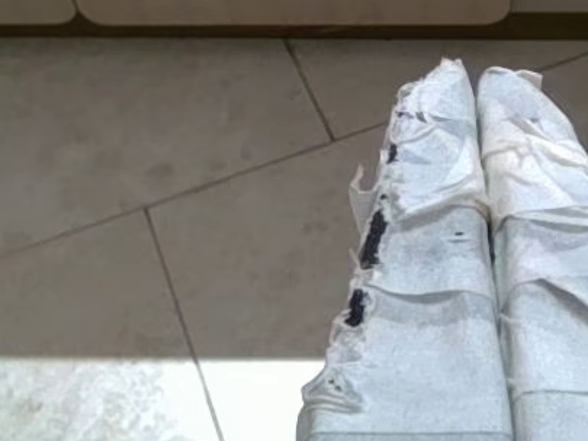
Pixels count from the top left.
measured distance the surface at x=71, y=196 to the surface at x=317, y=190 ... 23.2 centimeters.
line length the surface at x=222, y=31 to the surface at x=353, y=110 ... 17.7 centimeters.
the surface at x=172, y=227 z distance from camera ... 89.2 centimeters.
camera depth of the surface at x=222, y=31 ... 101.0 centimeters.
viewer distance to the surface at x=71, y=196 ... 92.0 centimeters.
the surface at x=317, y=190 depth ... 89.8 centimeters.
the surface at x=183, y=105 → the surface at x=288, y=89 length ... 10.6 centimeters.
the surface at x=183, y=105 depth ... 96.6 centimeters.
